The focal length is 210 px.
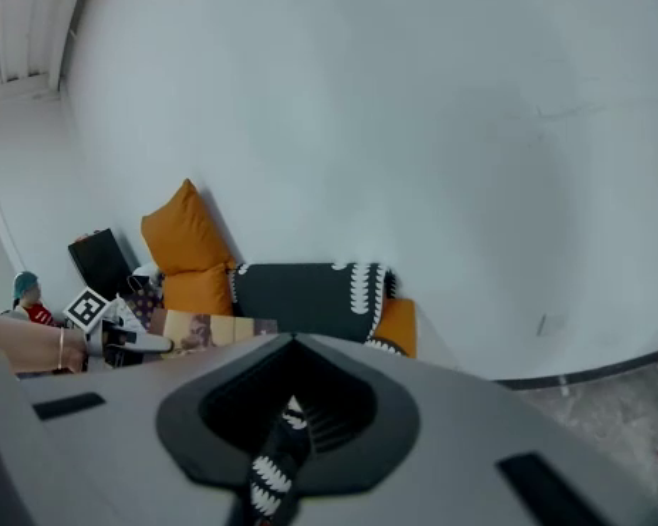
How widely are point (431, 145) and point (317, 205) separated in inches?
12.36

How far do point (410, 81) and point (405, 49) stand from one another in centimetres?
6.7

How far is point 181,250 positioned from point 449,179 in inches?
35.25

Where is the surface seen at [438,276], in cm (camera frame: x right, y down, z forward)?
(29.0, 4.0, 55.9)

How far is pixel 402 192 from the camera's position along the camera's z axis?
1.549 ft

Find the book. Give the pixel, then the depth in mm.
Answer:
[199,329], 339 mm

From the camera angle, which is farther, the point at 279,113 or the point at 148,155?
the point at 148,155

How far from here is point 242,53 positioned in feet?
1.21

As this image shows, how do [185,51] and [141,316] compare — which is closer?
[185,51]

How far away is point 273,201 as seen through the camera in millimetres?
608

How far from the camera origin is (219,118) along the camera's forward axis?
503 millimetres

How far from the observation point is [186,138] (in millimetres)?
580

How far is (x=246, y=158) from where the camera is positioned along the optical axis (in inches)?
21.88

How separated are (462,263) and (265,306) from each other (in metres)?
0.63

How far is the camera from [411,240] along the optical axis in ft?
1.75

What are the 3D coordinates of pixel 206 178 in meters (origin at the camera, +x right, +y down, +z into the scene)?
(-0.432, -0.296, 0.648)

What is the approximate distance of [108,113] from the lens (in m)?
0.65
